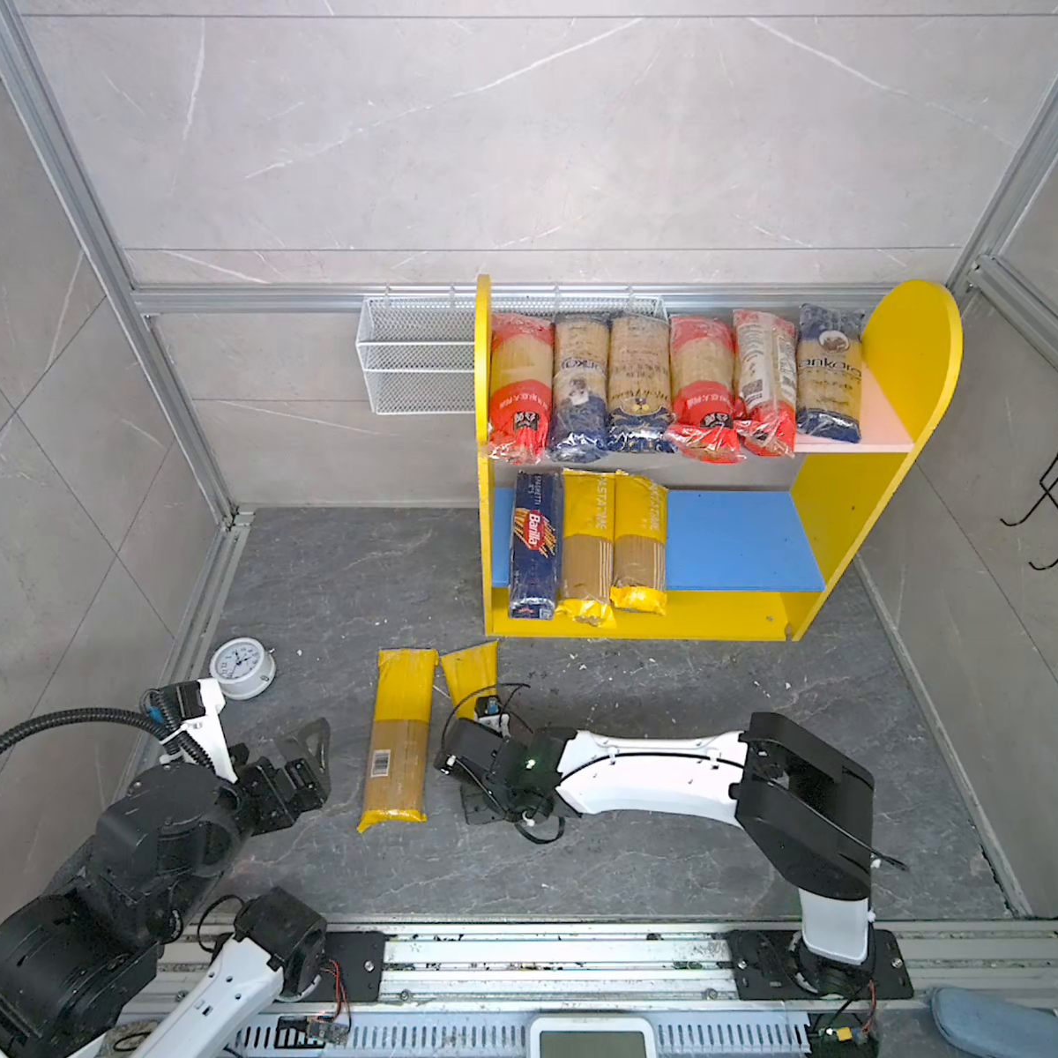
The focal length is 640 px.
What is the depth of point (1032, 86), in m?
0.757
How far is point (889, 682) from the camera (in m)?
1.006
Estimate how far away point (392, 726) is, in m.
0.934
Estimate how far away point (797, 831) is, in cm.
45.8
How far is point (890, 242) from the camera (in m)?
0.898
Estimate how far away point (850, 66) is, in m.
0.744
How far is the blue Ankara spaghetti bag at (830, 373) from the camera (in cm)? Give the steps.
Physical size ≈ 7.9 cm
Edges: (797, 373), (863, 373)
Size in the image = 863 − 797 = 66 px
Depth = focal length × physical size / size in the image = 640 × 7.9 / 66 = 76.6 cm
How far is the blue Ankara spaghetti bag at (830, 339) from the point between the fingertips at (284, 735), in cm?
80.3
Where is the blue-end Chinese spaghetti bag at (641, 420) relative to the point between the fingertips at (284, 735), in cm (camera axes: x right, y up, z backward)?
36.6, 32.5, -7.5
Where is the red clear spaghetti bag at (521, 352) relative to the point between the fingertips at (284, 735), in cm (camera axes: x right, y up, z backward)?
23.7, 43.0, -16.4
